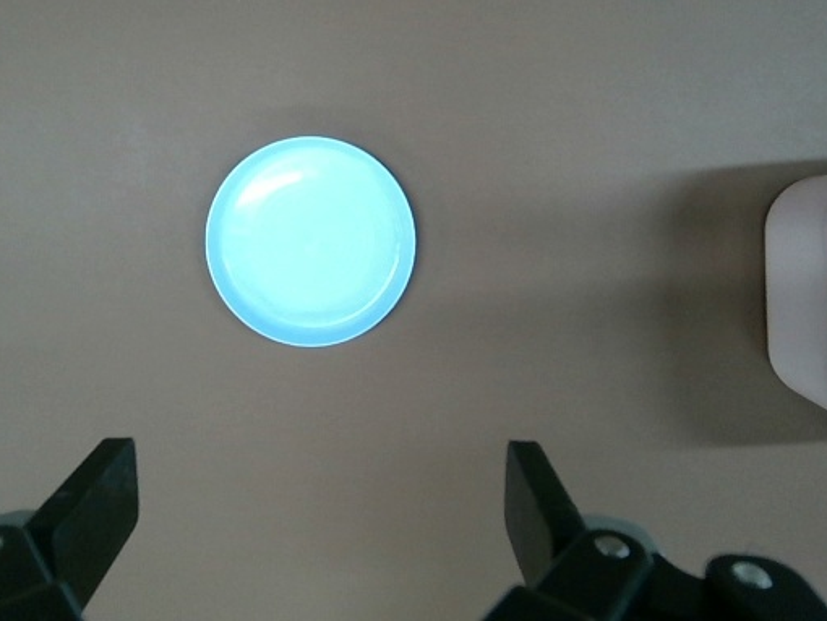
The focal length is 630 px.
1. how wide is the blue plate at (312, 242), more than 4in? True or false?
true
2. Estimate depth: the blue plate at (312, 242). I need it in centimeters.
56.5cm
